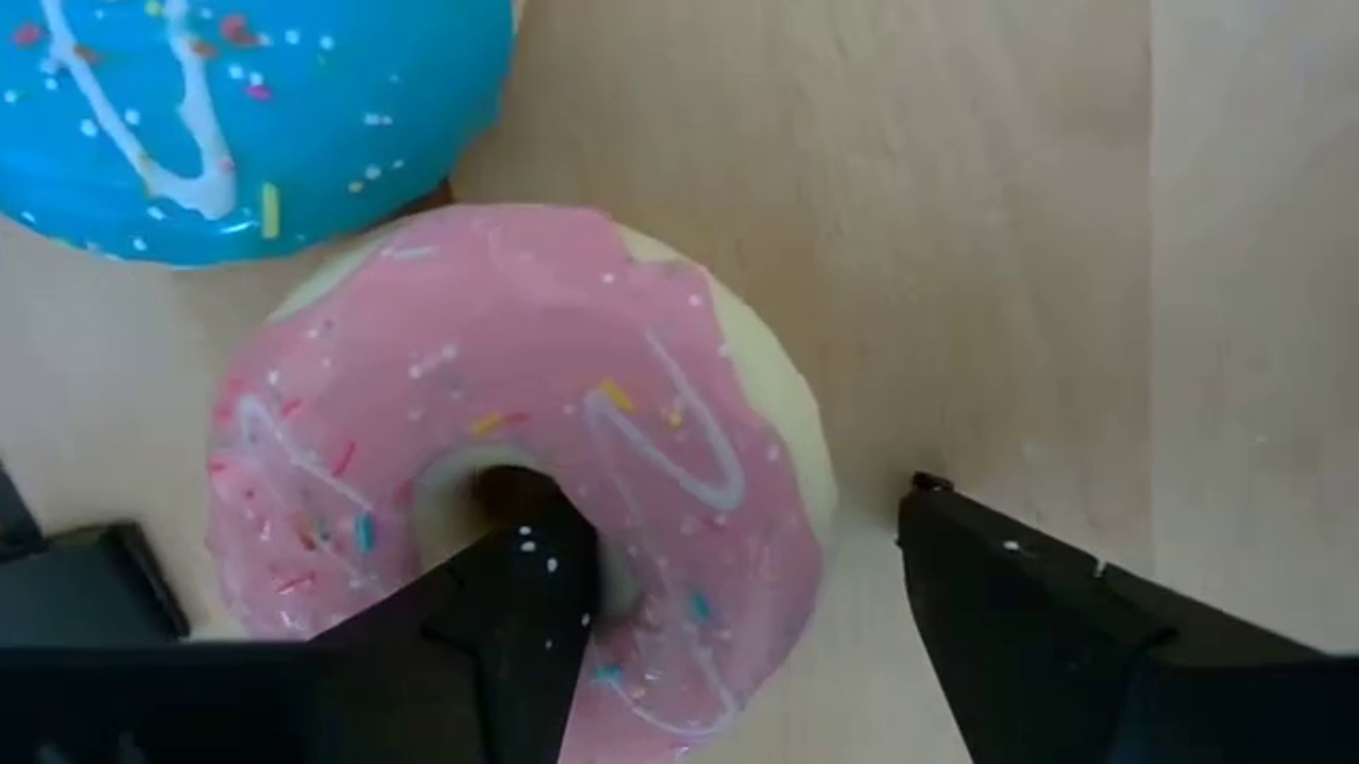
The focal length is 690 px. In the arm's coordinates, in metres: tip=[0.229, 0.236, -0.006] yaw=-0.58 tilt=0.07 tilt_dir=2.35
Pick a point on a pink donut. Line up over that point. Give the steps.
Pink donut: pixel (635, 425)
Where the gripper would land: (748, 502)
Offset right in the image: about -0.014 m
Offset up in the image: about 0.023 m
Image right, in the arm's axes = (cos(yaw), sin(yaw)) = (cos(-0.58), sin(-0.58)) = (0.836, -0.548)
Image up, in the arm's axes = (-sin(yaw), cos(yaw)) = (0.548, 0.836)
Move = offset right * image right + offset up * image up = -0.014 * (0.836, -0.548) + 0.023 * (0.548, 0.836) = (0.001, 0.027) m
Goal = tip + move = (0.229, 0.236) + (0.001, 0.027) = (0.230, 0.263) m
Length of the move = sqrt(0.001^2 + 0.027^2) = 0.027 m
Lined up to begin with (within 0.02 m)? 0.027 >= 0.02, so no
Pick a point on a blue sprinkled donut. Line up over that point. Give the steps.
Blue sprinkled donut: pixel (234, 107)
Where the gripper would land: (748, 502)
Offset right in the image: about -0.053 m
Offset up in the image: about 0.057 m
Image right, in the arm's axes = (cos(yaw), sin(yaw)) = (cos(-0.58), sin(-0.58)) = (0.836, -0.548)
Image up, in the arm's axes = (-sin(yaw), cos(yaw)) = (0.548, 0.836)
Move = offset right * image right + offset up * image up = -0.053 * (0.836, -0.548) + 0.057 * (0.548, 0.836) = (-0.013, 0.077) m
Goal = tip + move = (0.229, 0.236) + (-0.013, 0.077) = (0.216, 0.313) m
Length of the move = sqrt((-0.013)^2 + 0.077^2) = 0.078 m
Lined up to begin with (within 0.02 m)? 0.078 >= 0.02, so no
